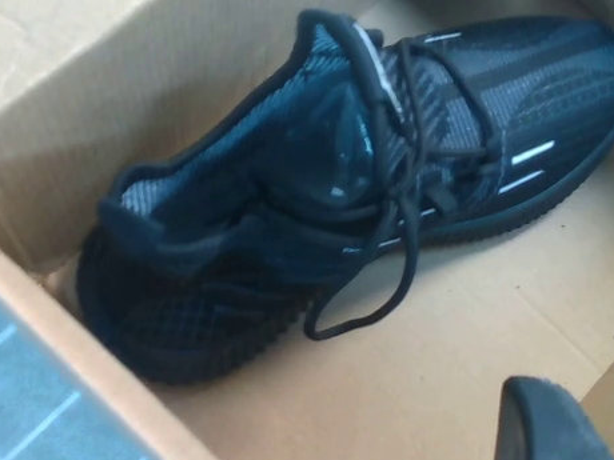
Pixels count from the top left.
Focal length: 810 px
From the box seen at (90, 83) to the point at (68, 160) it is 35 mm.
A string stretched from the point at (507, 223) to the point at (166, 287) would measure 160 mm.
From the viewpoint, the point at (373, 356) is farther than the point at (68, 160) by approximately 67 mm.
